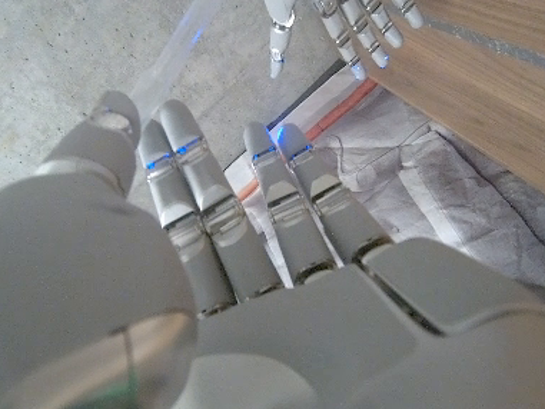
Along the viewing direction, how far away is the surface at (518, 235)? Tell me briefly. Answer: I'd say 54 cm.
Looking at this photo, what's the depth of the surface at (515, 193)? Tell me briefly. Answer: Its depth is about 56 cm.
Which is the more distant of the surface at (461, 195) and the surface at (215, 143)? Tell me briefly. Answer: The surface at (215, 143), I'd say.
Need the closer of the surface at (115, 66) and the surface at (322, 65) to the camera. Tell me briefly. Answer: The surface at (115, 66) sits closer.
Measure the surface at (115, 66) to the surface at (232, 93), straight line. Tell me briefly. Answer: It's about 30 cm.
